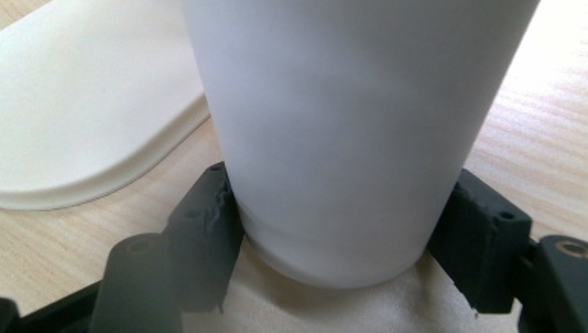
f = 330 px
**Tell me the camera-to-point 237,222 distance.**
~8.7 centimetres.

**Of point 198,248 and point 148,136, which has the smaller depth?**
Point 198,248.

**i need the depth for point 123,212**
~11.2 centimetres.

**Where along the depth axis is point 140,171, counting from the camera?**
~11.7 centimetres.

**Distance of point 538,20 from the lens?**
~15.9 centimetres.

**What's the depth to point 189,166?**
~12.1 centimetres.

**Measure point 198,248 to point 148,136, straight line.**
~6.4 centimetres.

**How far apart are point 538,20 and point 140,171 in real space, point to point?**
~19.5 centimetres.

